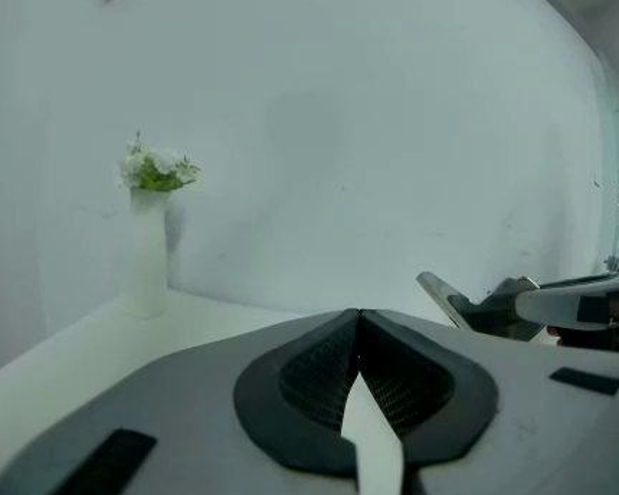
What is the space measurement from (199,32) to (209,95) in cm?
19.5

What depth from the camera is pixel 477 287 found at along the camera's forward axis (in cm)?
54.4

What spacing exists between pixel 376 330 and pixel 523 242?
0.798 meters

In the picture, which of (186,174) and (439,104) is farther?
(439,104)

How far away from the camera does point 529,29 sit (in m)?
0.308

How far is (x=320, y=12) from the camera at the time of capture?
1.173 feet

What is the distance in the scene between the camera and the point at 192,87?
1.335 feet

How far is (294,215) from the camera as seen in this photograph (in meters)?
0.481

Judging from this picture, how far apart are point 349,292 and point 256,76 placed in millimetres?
554

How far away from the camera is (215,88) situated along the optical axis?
1.344ft

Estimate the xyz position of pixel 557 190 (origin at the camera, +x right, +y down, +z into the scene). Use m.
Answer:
(0.935, -0.170, 0.479)

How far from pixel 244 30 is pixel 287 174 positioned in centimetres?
38.7

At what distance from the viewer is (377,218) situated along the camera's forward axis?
0.487m

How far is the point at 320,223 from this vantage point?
48.7 cm

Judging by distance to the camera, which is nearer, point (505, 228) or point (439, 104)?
point (439, 104)

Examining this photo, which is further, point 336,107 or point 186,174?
point 336,107

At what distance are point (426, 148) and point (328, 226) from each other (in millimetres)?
316

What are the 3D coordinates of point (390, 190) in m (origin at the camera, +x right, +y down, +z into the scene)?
(0.190, -0.131, 0.472)

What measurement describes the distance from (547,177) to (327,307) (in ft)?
2.916

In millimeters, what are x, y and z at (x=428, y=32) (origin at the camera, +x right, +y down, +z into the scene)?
(309, -599, 361)

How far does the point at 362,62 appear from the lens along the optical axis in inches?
15.53
